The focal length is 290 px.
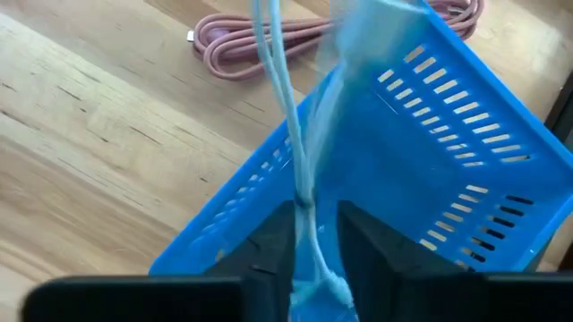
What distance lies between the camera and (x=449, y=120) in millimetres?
150

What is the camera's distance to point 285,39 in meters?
0.162

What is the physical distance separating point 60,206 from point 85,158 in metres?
0.029

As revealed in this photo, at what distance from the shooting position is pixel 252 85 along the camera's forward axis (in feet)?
0.551

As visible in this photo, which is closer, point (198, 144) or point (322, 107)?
point (322, 107)

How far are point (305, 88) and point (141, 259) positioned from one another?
134 mm

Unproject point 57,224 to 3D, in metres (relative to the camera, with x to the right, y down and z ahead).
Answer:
(-0.127, 0.034, 0.156)

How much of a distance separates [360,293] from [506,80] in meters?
0.177

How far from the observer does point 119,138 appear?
16.0 cm

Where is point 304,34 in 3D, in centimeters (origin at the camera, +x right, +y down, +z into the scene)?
(0.8, -7.2, 16.2)

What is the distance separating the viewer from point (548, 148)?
0.128m

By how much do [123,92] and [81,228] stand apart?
7.8cm

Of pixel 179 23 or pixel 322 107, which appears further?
pixel 179 23

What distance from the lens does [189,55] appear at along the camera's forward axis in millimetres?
164

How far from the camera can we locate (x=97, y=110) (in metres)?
0.159

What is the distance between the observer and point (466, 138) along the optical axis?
0.154 meters

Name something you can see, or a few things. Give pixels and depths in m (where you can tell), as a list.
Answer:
- light blue cable (285, 107)
- blue basket (430, 170): 0.170 m
- pink cable (269, 37)

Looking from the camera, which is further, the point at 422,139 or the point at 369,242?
the point at 422,139
